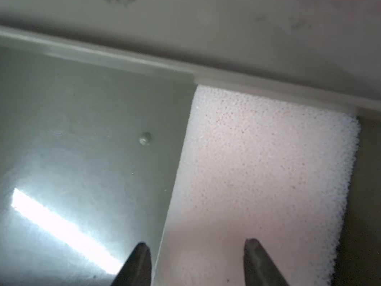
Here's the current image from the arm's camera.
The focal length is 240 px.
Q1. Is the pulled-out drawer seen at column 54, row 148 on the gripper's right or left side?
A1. left

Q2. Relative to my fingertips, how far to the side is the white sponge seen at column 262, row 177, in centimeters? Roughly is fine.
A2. 3 to the right

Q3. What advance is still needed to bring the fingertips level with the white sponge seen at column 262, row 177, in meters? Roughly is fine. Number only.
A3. 0.03

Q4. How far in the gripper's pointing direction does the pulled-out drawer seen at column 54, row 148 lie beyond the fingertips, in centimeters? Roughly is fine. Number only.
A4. 4

